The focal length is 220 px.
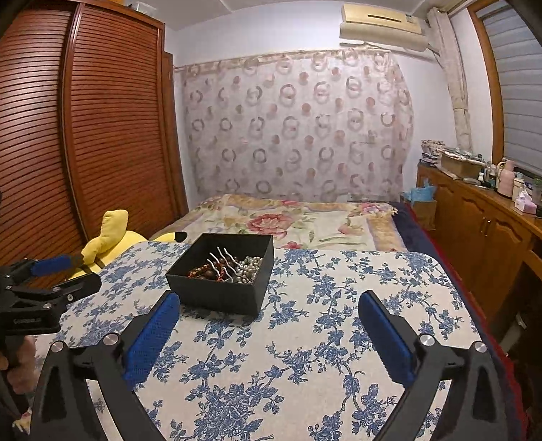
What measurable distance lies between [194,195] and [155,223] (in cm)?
126.2

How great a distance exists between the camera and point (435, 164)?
5.000ft

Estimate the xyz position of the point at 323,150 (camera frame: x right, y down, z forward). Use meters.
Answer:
(0.506, -0.675, 2.002)

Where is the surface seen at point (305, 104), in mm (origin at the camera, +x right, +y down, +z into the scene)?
(325, -1097, 1871)

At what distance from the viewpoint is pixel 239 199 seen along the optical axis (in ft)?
5.031

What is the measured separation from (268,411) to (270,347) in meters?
0.081

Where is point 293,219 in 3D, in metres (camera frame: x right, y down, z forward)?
(0.128, -0.004, 1.269)

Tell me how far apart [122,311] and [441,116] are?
2.643 meters

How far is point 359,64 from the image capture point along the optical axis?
1.588 m

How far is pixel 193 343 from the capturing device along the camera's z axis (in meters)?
0.227

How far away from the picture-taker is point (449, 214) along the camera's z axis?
1.275 metres

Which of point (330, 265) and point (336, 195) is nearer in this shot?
point (330, 265)

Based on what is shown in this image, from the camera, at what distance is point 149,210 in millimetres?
1153

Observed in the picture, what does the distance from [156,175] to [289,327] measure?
50.21 inches

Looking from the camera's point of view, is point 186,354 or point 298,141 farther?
point 298,141

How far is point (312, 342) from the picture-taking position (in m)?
0.222

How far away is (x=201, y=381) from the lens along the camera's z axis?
17.8cm

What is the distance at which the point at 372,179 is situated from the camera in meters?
1.983

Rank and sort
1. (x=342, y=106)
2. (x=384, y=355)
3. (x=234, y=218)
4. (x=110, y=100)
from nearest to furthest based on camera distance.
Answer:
(x=384, y=355)
(x=110, y=100)
(x=234, y=218)
(x=342, y=106)

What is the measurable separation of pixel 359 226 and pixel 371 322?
1.122 metres

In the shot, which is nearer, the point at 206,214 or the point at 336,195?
the point at 206,214

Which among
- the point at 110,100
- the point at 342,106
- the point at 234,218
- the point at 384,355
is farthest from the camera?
the point at 342,106

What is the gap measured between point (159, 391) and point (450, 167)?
1.978 m
